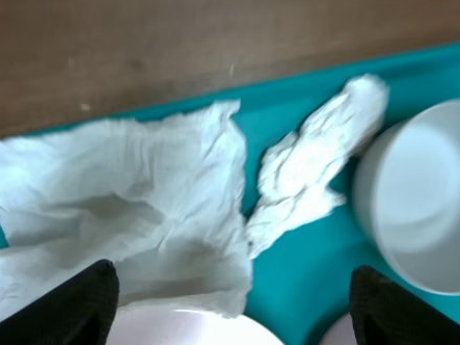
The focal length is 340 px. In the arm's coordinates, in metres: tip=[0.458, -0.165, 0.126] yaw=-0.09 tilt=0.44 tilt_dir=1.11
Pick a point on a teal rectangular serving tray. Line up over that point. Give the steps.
Teal rectangular serving tray: pixel (298, 296)
Spot straight below the gripper: (202, 205)
Gap right in the image ≈ 0.070 m
Gap up in the image ≈ -0.071 m
Image right, in the arm's axes = (cos(yaw), sin(yaw)) = (cos(-0.09), sin(-0.09)) = (0.996, -0.090)
Image up, in the arm's axes = (-sin(yaw), cos(yaw)) = (0.090, 0.996)
Move = gap right × image right + gap up × image up = 0.070 × (0.996, -0.090) + (-0.071) × (0.090, 0.996) = (0.063, -0.077) m
Target = tip + move = (0.458, -0.165) + (0.063, -0.077) = (0.521, -0.242) m
Length of the move = √(0.063² + (-0.077)²) = 0.099 m
Lined up to begin with (within 0.02 m)? 0.099 ≥ 0.02, so no
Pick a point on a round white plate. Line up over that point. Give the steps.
Round white plate: pixel (155, 324)
Spot straight below the gripper: (202, 205)
Gap right in the image ≈ -0.029 m
Gap up in the image ≈ -0.076 m
Image right, in the arm's axes = (cos(yaw), sin(yaw)) = (cos(-0.09), sin(-0.09)) = (0.996, -0.090)
Image up, in the arm's axes = (-sin(yaw), cos(yaw)) = (0.090, 0.996)
Move = gap right × image right + gap up × image up = -0.029 × (0.996, -0.090) + (-0.076) × (0.090, 0.996) = (-0.036, -0.073) m
Target = tip + move = (0.458, -0.165) + (-0.036, -0.073) = (0.422, -0.238) m
Length of the move = √((-0.036)² + (-0.073)²) = 0.081 m
Lined up to begin with (within 0.02 m)? 0.081 ≥ 0.02, so no
